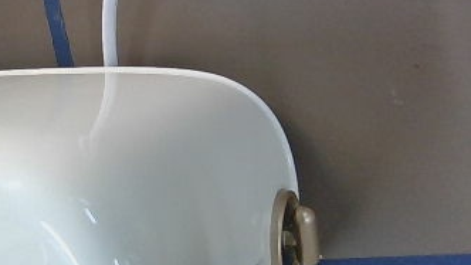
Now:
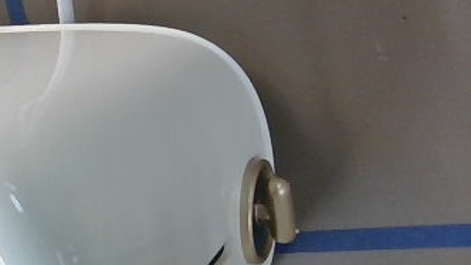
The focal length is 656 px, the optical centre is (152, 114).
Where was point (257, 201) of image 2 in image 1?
[285, 228]
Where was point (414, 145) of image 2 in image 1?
[427, 181]
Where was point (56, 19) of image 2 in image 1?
[100, 62]
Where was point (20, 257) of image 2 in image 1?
[94, 263]
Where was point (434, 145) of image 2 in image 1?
[445, 181]
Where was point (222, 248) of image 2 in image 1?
out of view
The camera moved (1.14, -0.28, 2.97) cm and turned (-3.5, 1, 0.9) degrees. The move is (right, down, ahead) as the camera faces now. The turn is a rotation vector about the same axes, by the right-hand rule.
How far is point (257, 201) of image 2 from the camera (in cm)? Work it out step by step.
In image 1: (285, 228)
Lens distortion: small
With the camera's turn undone = (285, 228) rotated by (3.5, -1, -0.9) degrees = (273, 185)
Shift in x = 273 − 257 = 16 px
Pixels from centre = 273 − 152 = 121 px
Depth = (focal length × move right − pixels from centre × move ahead) ÷ shift = (656 × 1.14 − 121 × 2.97) ÷ 16 = (747.84 − 359.37) ÷ 16 = 388.47 ÷ 16 = 24.3 cm
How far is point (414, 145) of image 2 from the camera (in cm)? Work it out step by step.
In image 1: (427, 181)
Lens distortion: small
With the camera's turn undone = (427, 181) rotated by (3.5, -1, -0.9) degrees = (413, 136)
Shift in y = 136 − 145 = -9 px, too small to triangulate
Depth ≈ 25.7 cm
